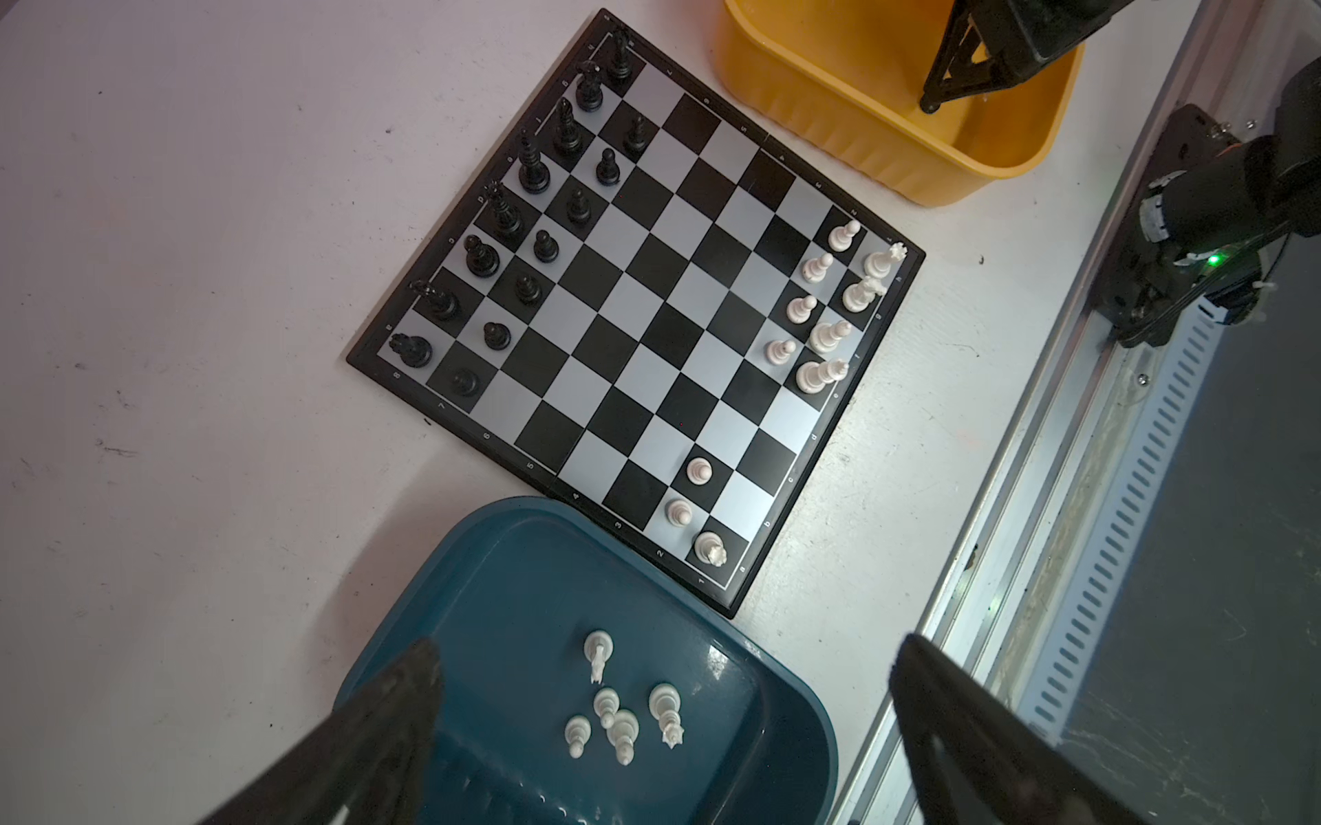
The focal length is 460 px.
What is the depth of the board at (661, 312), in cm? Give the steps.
Real size: about 28.3 cm
Edge pixels: (473, 183), (832, 429)
Size in pixels = sqrt((832 - 473)^2 + (429 - 183)^2) = 435 px
Depth = focal length * real size / size in pixels = 460 * 28.3 / 435 = 29.9 cm
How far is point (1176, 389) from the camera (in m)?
0.370
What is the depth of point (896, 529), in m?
0.336
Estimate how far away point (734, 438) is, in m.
0.307
